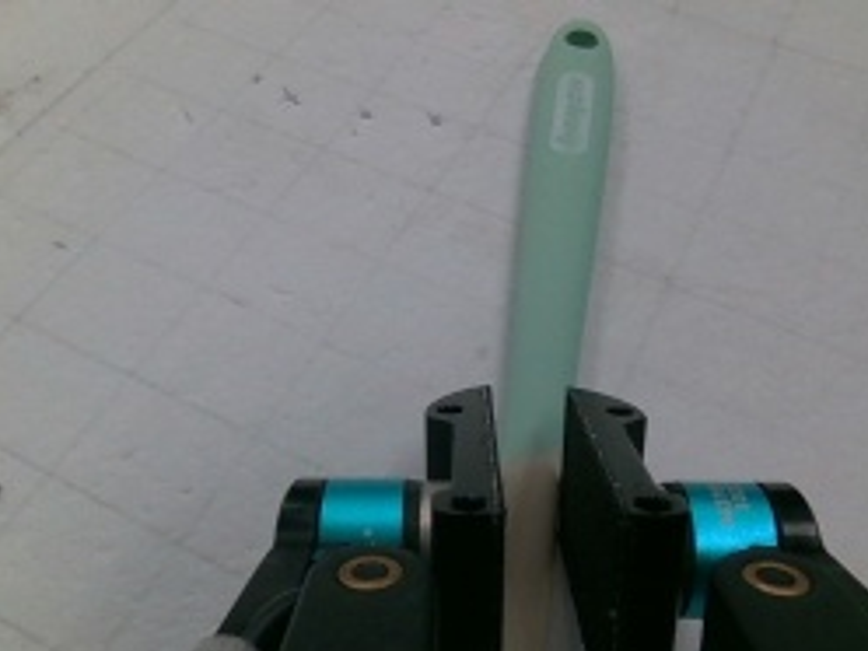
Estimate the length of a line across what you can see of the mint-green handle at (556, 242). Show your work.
Physical size ≈ 1.3 cm
Opposite edges: (519, 238), (592, 246)
Apparent size = sqrt((592 - 519)^2 + (246 - 238)^2) = 73 px
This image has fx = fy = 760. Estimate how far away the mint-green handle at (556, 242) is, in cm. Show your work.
Depth = focal length * physical size / apparent size = 760 * 1.3 / 73 = 13.5 cm
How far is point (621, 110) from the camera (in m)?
0.159
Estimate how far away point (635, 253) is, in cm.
13.9
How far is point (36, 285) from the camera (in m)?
0.129
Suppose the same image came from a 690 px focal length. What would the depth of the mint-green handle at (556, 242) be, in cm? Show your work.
Depth = focal length * physical size / apparent size = 690 * 1.3 / 73 = 12.3 cm
